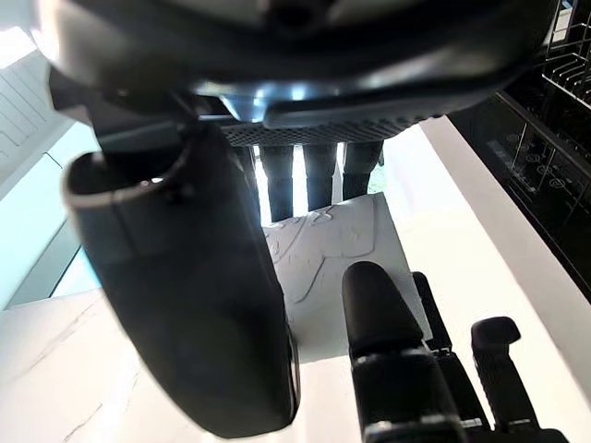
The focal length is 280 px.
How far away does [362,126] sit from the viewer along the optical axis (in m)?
0.074

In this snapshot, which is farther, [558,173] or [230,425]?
[558,173]

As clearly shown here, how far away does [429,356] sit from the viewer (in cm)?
6.8

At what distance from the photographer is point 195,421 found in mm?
65

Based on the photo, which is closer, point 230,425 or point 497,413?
point 230,425

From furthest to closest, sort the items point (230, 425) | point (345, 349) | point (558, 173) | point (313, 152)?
point (558, 173), point (313, 152), point (345, 349), point (230, 425)

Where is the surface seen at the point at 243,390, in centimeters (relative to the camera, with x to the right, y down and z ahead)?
(-1.3, 3.7, 6.4)

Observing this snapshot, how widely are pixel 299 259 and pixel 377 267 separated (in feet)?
0.109

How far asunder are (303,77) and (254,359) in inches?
2.30

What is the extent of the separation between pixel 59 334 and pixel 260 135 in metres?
1.480

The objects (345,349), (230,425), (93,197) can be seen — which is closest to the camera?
(93,197)

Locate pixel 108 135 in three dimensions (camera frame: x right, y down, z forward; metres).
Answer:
(-0.034, -0.017, 0.050)

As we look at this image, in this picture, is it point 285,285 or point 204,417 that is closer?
point 204,417

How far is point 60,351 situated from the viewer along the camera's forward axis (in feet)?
3.485

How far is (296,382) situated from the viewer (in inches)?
3.41

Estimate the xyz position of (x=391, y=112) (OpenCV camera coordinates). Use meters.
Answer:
(0.020, -0.026, 0.062)

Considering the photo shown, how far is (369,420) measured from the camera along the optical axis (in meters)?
0.062

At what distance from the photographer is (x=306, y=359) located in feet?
0.337

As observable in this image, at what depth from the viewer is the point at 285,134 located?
3.20 inches

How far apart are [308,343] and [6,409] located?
147.7 cm

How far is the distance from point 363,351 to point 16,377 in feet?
5.094

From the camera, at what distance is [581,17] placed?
0.457 meters
